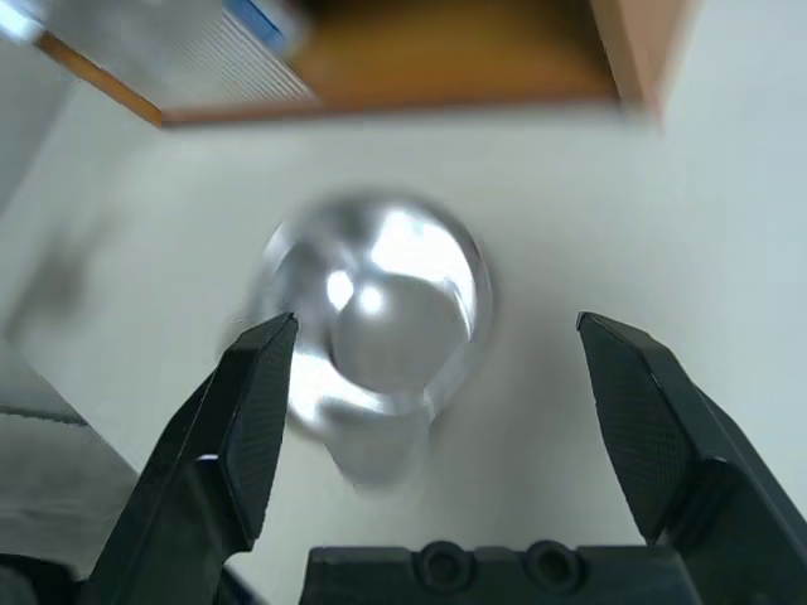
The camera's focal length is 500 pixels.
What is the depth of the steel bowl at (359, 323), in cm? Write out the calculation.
Physical size ≈ 12.4 cm
Edges: (299, 423), (432, 204)
Apparent size = √((432 − 299)² + (423 − 204)²) = 256 px
Distance from the camera = focal length × physical size / apparent size = 500 × 12.4 / 256 = 24.2 cm
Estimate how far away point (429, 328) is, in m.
0.217
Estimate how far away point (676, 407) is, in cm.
7.3
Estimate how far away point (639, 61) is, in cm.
19.4
